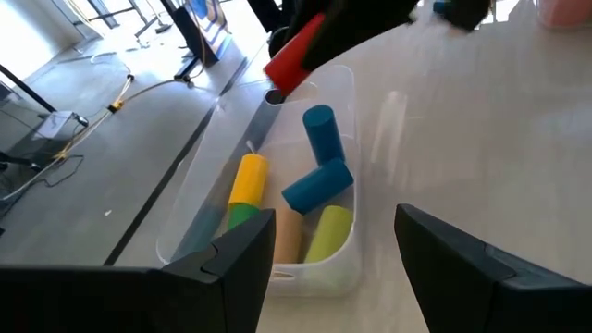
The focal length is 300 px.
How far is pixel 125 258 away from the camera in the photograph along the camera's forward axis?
5.043ft

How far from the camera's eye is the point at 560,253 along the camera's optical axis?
203mm

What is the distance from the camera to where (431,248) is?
0.079 meters

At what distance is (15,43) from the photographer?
3506 millimetres

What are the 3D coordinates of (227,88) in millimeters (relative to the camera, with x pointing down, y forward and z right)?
(-631, 2327, -558)

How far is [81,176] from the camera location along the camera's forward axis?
219.4 centimetres

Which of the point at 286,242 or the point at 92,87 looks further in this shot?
the point at 92,87

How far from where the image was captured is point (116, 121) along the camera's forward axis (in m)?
2.561

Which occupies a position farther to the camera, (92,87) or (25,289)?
(92,87)

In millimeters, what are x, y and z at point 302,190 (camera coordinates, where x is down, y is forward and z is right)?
(18, 264, 3)

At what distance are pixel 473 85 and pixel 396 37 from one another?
153 millimetres

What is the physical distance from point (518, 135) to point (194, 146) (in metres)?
1.933

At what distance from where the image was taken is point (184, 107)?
7.676 ft

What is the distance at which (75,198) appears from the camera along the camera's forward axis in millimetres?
2039

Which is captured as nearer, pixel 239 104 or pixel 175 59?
pixel 239 104

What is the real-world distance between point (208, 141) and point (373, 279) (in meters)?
0.194

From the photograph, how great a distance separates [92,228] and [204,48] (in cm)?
166.9
